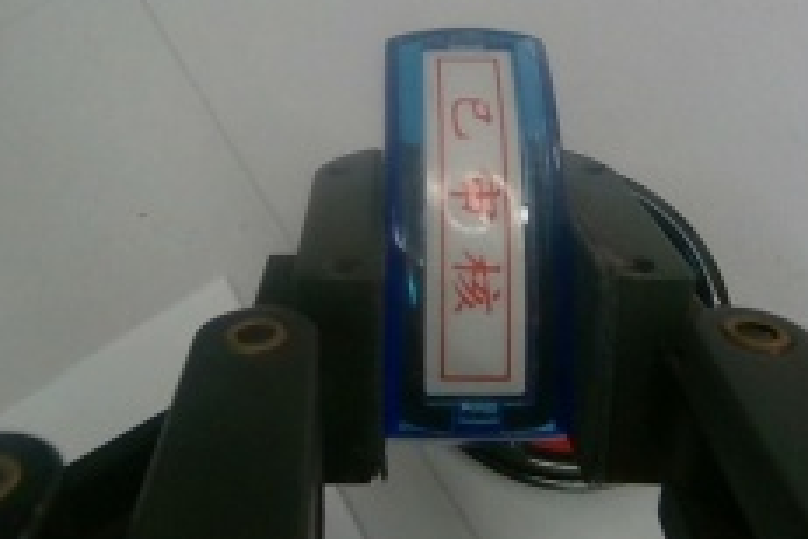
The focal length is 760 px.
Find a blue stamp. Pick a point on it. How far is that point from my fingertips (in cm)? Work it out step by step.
Where the fingertips would meet: at (450, 215), depth ≈ 11.2 cm
Blue stamp: at (477, 232), depth ≈ 8.8 cm
Ahead = object depth - fingertip depth = 8.8 - 11.2 = -2.4 cm
Right of the fingertips ≈ 0.1 cm
Down from the fingertips ≈ 0.1 cm
Distance = sqrt(ahead^2 + right^2 + down^2) = sqrt((-2.4)^2 + 0.1^2 + 0.1^2) = 2.4 cm
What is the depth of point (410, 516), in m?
0.156
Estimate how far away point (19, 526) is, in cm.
5.3
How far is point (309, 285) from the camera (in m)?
0.076
